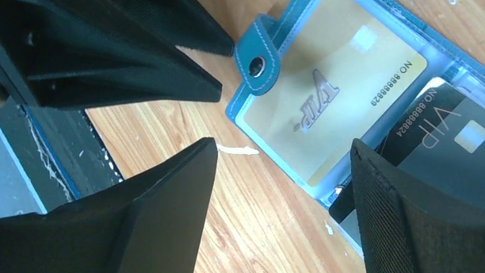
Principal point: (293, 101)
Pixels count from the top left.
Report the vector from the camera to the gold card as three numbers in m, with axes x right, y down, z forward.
[0.026, -0.015, 0.153]

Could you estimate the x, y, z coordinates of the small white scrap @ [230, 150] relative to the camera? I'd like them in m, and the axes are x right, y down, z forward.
[-0.039, 0.030, 0.208]

